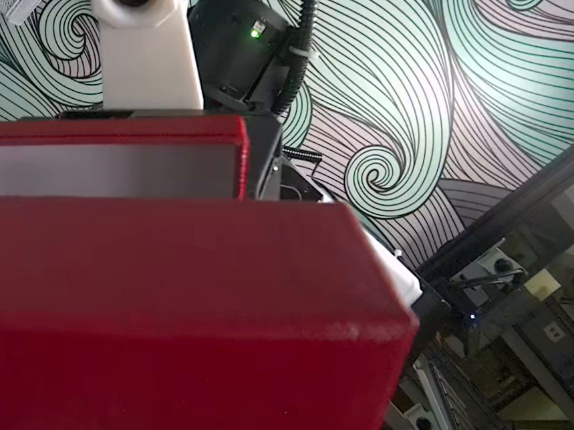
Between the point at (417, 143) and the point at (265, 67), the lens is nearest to the point at (265, 67).
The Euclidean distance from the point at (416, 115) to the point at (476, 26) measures 13.7 cm.
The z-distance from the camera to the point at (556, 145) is 82.5 cm.
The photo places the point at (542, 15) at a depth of 76.5 cm.
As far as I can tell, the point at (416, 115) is 77.2 cm from the camera.
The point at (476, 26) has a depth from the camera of 75.1 cm.
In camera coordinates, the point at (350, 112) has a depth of 74.9 cm.
